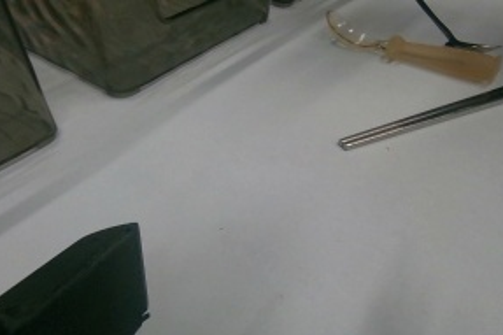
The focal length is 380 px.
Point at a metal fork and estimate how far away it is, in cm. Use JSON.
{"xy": [451, 37], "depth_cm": 30.7}
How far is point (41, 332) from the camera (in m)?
0.054
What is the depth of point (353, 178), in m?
0.189
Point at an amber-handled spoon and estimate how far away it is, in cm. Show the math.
Position in the image: (470, 65)
Endpoints: (330, 27), (497, 73)
Size in pixels = √((497 − 330)² + (73 − 27)²) = 173 px
Physical size ≈ 12.6 cm
Depth = focal length × physical size / size in pixels = 380 × 12.6 / 173 = 27.7 cm
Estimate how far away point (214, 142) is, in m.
0.194
